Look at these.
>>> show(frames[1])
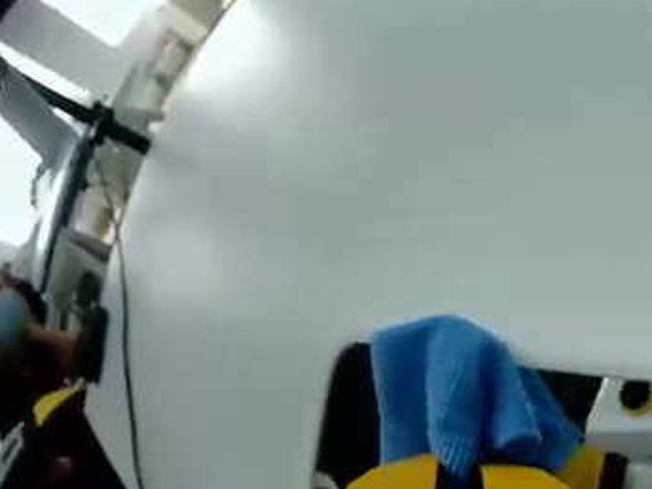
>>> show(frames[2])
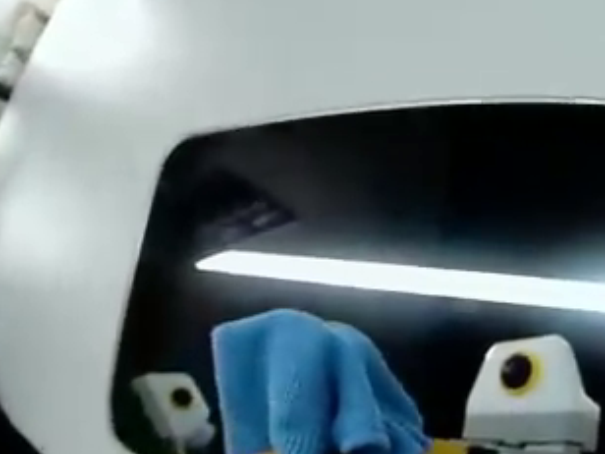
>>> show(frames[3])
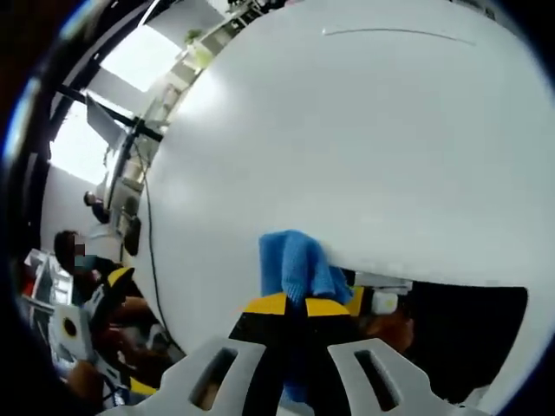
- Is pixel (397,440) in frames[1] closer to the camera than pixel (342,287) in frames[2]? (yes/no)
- yes
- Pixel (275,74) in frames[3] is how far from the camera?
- 22.9cm
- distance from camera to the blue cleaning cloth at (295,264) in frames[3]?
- 10.8cm
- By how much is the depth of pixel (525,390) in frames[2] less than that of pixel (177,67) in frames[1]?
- 407.8cm
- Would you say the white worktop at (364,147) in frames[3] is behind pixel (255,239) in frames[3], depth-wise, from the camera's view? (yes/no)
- no
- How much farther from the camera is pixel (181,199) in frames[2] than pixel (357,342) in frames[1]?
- 2.8cm
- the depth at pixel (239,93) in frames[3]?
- 26.0cm
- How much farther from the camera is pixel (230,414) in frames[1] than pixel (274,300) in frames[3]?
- 12.9cm
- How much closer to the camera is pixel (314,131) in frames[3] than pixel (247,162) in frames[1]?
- 13.9cm
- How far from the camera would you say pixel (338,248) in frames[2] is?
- 14.6cm
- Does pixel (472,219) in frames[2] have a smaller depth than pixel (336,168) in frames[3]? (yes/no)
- yes
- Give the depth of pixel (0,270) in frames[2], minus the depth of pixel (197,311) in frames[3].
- 13.2cm
